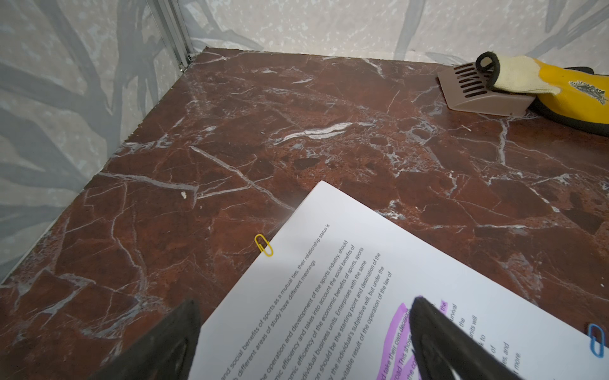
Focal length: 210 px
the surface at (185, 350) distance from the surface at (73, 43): 342 millimeters.
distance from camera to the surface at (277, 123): 262 millimeters.
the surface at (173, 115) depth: 268 millimeters.
